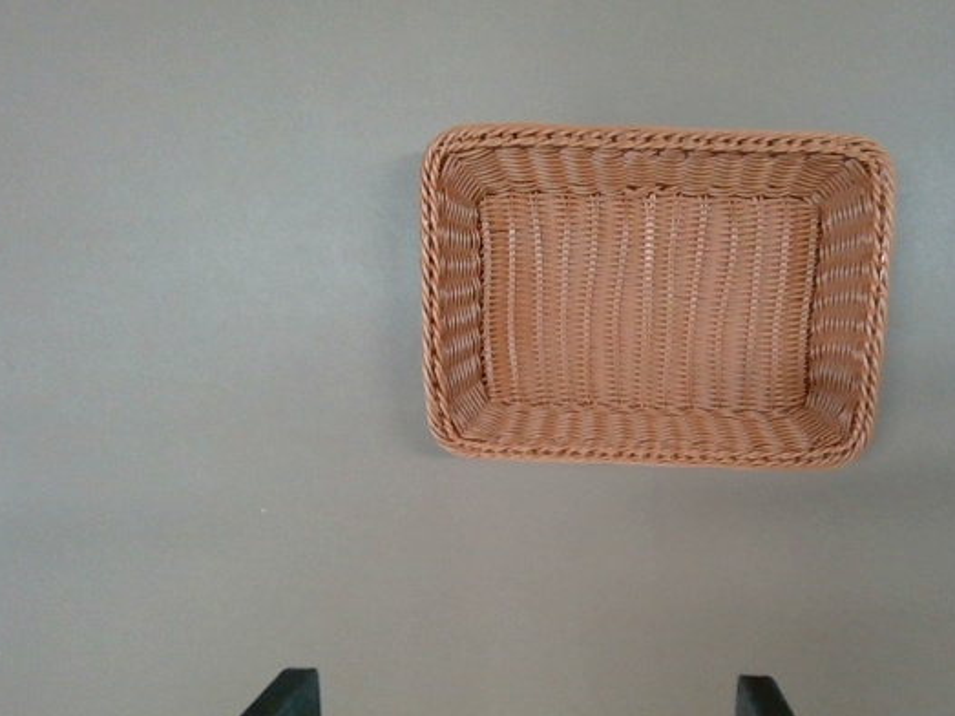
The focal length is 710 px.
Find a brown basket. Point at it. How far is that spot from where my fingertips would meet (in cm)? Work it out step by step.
Where the fingertips would meet: at (529, 713), depth ≈ 16.4 cm
Brown basket: at (647, 293), depth ≈ 58.8 cm
Forward = object depth - fingertip depth = 58.8 - 16.4 = 42.4 cm
Right of the fingertips ≈ 7.1 cm
Down from the fingertips ≈ -18.9 cm
Straight-line distance = √(forward² + right² + down²) = √(42.4² + 7.1² + (-18.9)²) = 47.0 cm
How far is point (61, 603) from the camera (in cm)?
65.8
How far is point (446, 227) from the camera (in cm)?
54.1
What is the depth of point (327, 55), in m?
0.561
